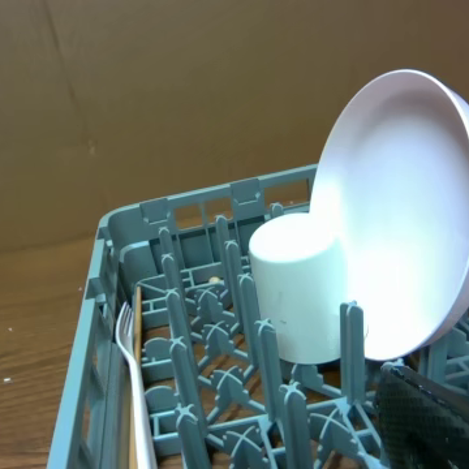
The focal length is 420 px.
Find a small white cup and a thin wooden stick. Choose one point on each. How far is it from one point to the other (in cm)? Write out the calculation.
Small white cup: pixel (298, 259), depth ~ 25.7 cm
Thin wooden stick: pixel (138, 312), depth ~ 40.5 cm
Gap in the image plane ~ 12.6 cm
Depth gap = 40.5 - 25.7 = 14.8 cm
Distance = sqrt(gap in the image plane**2 + depth gap**2) = sqrt(12.6**2 + 14.8**2) = 19.4 cm
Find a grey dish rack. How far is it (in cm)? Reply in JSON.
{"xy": [194, 274], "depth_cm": 46.1}
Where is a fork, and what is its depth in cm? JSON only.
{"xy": [145, 450], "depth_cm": 25.6}
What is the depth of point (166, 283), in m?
0.455
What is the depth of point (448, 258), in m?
0.238
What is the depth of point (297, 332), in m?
0.280
